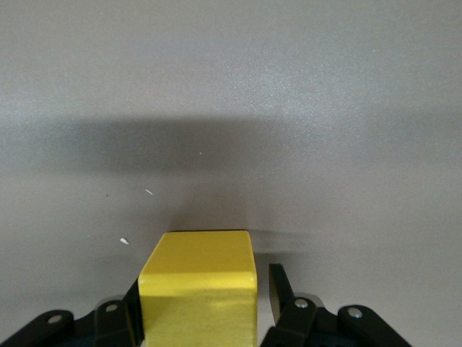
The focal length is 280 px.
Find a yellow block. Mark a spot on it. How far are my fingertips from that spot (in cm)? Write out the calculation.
Where the fingertips would meet: at (214, 276), depth ≈ 16.4 cm
Yellow block: at (198, 277), depth ≈ 11.4 cm
Ahead = object depth - fingertip depth = 11.4 - 16.4 = -5.0 cm
Right of the fingertips ≈ -0.3 cm
Down from the fingertips ≈ -1.8 cm
Distance = √(ahead² + right² + down²) = √((-5.0)² + (-0.3)² + (-1.8)²) = 5.3 cm
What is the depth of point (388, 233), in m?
0.16
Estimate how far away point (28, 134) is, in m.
0.15
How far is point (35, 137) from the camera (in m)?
0.15
